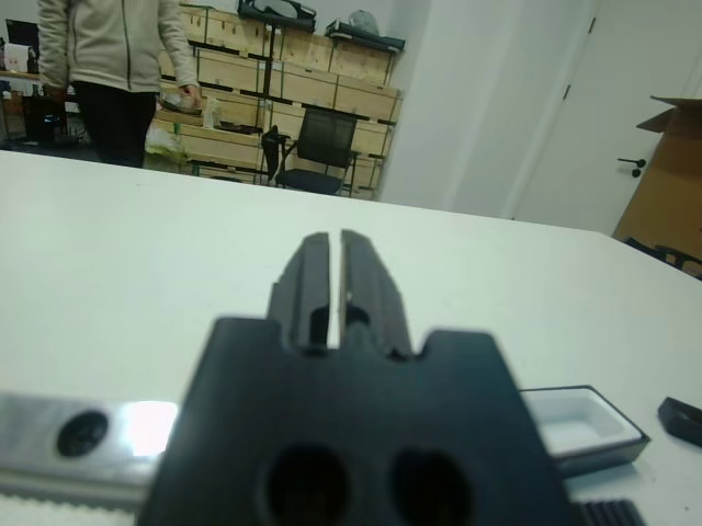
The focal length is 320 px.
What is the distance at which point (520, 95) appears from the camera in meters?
2.495

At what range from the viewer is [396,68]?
2598 mm

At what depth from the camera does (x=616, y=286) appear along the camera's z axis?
0.471 meters

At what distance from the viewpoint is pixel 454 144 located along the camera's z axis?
2629mm

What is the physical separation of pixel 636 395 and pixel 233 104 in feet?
8.428

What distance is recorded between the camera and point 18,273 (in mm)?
258

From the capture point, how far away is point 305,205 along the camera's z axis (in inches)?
22.03

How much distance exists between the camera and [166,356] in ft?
0.686

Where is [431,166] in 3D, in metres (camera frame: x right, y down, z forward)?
(0.811, -0.831, 2.705)

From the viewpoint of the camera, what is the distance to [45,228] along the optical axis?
0.335m

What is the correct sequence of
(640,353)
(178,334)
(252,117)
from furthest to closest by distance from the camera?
(252,117) > (640,353) > (178,334)

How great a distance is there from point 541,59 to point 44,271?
318.8 cm

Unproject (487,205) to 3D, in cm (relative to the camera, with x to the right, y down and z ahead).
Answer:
(135.1, -52.8, 285.9)

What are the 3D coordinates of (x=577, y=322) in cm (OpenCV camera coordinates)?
(26.2, 6.2, 34.7)

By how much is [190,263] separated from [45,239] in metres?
0.143

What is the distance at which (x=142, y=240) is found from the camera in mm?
344

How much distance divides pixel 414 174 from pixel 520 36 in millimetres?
1211

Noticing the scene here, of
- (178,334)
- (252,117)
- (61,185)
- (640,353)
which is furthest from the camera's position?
(252,117)

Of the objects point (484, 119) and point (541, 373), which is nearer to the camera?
point (541, 373)

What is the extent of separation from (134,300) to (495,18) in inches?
118.89

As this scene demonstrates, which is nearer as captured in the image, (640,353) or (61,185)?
(640,353)

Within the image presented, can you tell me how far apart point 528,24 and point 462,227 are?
265.7 centimetres
